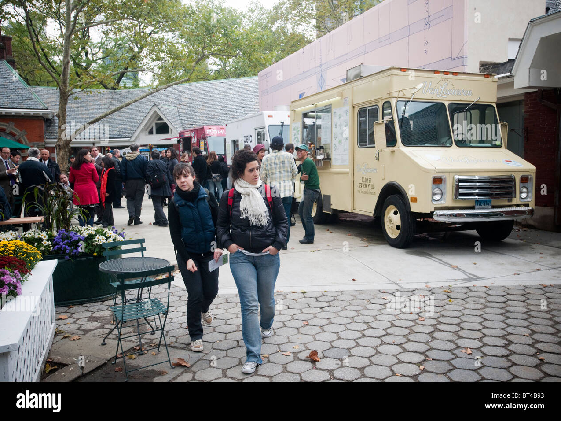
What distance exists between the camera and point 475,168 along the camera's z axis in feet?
24.2

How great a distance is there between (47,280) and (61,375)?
88cm

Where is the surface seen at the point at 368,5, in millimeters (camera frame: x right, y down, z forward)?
(5542, -12895, 28861)

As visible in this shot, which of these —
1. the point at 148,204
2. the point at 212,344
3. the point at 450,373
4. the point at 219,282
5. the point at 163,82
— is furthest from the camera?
the point at 163,82

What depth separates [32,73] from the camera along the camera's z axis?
37.5 metres

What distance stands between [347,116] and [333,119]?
60cm

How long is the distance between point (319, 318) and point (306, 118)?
713cm

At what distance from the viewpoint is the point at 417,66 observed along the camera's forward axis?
11.9m

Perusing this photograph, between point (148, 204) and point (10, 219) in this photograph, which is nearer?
point (10, 219)

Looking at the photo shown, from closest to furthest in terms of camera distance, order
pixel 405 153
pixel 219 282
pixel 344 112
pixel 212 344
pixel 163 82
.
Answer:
pixel 212 344, pixel 219 282, pixel 405 153, pixel 344 112, pixel 163 82

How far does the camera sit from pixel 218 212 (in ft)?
13.1

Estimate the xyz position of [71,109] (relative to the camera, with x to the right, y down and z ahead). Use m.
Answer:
(-16.07, -7.72, 35.18)

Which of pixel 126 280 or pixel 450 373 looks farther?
pixel 126 280

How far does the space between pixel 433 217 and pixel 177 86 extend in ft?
109

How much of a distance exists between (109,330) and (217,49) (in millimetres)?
21712

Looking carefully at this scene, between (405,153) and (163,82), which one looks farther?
(163,82)

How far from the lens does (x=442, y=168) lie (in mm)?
7235

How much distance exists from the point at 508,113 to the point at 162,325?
33.3 feet

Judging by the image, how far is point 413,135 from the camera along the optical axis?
8.02m

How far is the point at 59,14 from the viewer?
2118cm

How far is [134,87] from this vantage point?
4353cm

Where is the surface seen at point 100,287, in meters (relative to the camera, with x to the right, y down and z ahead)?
(-2.25, 0.97, 5.74)

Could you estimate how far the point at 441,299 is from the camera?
18.1 feet
